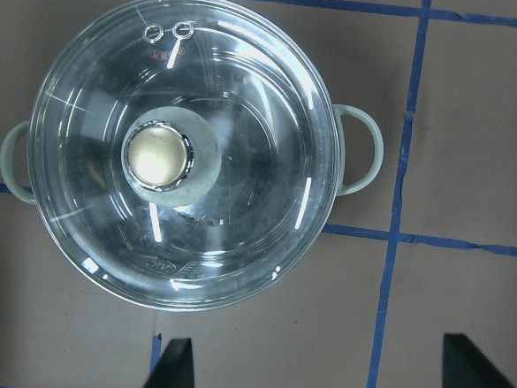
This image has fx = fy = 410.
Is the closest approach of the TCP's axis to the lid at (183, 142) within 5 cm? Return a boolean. False
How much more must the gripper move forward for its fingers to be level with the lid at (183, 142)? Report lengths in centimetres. Approximately 10.8 cm.
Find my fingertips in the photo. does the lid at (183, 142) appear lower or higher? Higher.
